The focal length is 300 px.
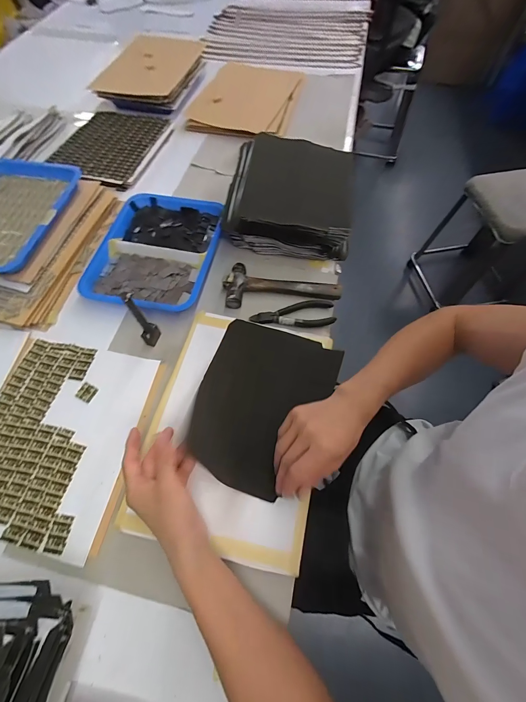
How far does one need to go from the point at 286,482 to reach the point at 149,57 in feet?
3.782

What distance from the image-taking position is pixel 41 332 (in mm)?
525

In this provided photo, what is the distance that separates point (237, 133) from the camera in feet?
2.497

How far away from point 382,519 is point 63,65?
1.779 metres

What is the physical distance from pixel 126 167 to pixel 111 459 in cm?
63.6

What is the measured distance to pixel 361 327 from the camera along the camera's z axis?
249.0cm

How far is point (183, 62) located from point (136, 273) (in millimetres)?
819

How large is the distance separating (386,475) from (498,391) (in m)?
0.256

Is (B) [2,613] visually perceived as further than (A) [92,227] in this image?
No

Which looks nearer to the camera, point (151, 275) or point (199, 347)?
point (199, 347)

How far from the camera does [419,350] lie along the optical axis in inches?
15.89

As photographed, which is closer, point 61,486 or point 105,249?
point 61,486

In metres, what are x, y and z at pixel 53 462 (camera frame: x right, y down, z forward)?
(-0.298, 0.159, 0.432)

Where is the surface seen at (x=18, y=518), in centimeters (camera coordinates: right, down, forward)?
(-32.0, 21.9, 39.8)

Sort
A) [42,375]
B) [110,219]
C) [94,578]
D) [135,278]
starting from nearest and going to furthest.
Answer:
[94,578] → [42,375] → [135,278] → [110,219]

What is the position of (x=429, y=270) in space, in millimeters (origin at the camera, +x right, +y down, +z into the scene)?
(762, -366, 1388)

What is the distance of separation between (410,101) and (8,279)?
6.079 feet

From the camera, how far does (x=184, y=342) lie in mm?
516

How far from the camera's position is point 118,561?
38.4cm

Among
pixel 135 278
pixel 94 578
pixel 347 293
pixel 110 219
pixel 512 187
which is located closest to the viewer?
pixel 94 578

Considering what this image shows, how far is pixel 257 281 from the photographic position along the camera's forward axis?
55.2 centimetres

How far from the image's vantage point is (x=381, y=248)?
2136 mm

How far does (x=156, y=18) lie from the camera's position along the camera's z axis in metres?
1.107
